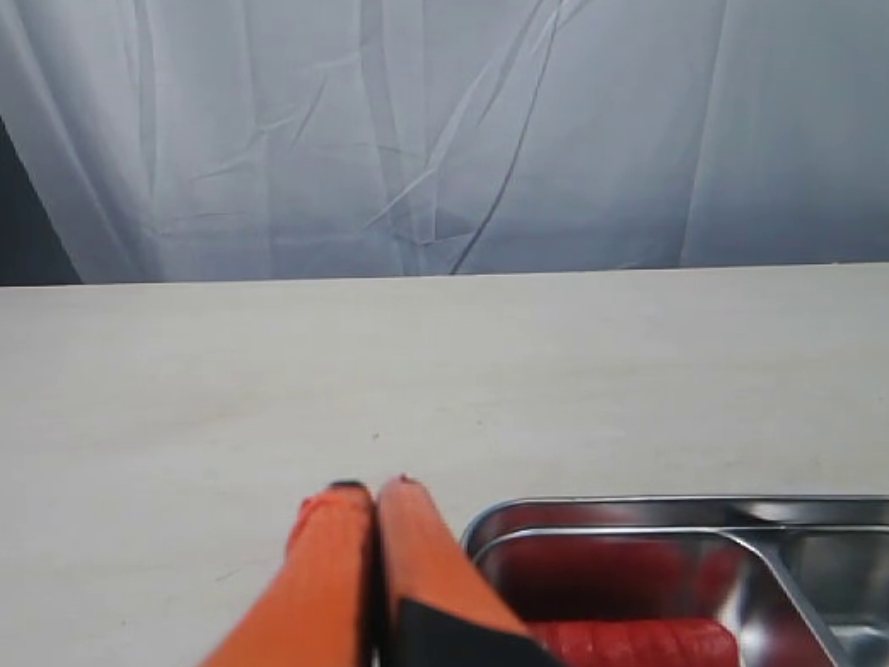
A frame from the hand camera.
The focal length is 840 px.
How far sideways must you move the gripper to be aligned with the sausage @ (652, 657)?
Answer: right by 10.7 centimeters
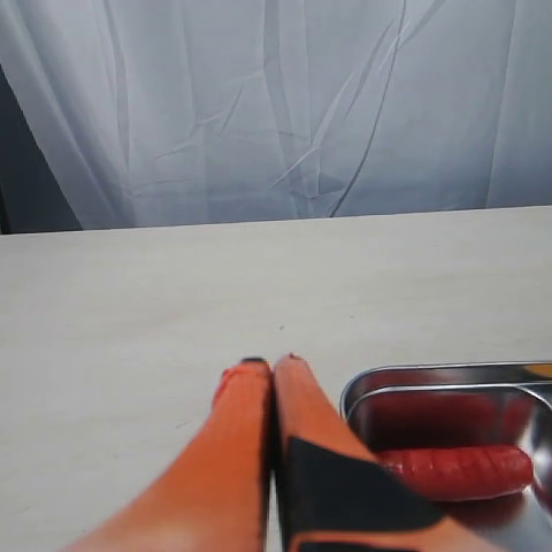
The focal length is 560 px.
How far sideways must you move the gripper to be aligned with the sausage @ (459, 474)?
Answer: right by 10.6 centimeters
